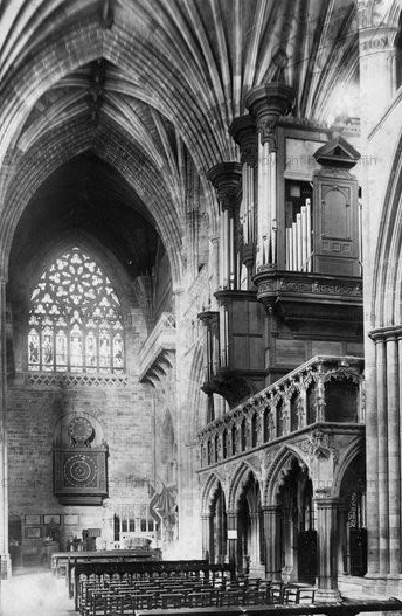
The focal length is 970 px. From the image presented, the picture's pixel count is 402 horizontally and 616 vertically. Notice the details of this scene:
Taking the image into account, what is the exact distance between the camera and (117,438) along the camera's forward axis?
135 feet

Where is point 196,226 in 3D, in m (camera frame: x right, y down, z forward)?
(-0.14, -2.82, 33.37)

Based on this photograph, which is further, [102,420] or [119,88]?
[102,420]

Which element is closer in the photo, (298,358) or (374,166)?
(374,166)

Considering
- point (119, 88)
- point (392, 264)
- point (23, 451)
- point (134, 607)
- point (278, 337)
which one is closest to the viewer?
point (134, 607)

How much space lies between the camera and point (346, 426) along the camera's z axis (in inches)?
638

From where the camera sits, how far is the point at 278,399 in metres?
18.7

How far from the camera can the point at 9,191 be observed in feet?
111

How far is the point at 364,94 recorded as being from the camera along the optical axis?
1617 centimetres

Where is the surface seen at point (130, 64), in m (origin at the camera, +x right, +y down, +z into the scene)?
(-2.10, -7.22, 28.74)

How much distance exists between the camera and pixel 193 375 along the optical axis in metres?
32.8

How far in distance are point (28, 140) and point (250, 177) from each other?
1095cm

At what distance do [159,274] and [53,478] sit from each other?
985 centimetres

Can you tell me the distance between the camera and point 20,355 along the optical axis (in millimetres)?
41591

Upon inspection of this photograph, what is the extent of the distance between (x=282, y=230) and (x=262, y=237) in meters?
0.47

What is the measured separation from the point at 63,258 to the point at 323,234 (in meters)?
24.1

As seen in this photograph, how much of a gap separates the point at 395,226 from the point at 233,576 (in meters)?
7.36

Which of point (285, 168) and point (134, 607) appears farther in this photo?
point (285, 168)

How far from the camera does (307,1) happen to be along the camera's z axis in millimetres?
24974

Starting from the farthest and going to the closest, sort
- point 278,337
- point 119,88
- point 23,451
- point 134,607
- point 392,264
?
point 23,451
point 119,88
point 278,337
point 392,264
point 134,607

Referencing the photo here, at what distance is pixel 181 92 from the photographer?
28294 millimetres

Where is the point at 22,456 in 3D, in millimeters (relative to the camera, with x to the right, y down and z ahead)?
(-7371, 6138, 39897)

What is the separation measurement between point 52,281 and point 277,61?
20.0 metres
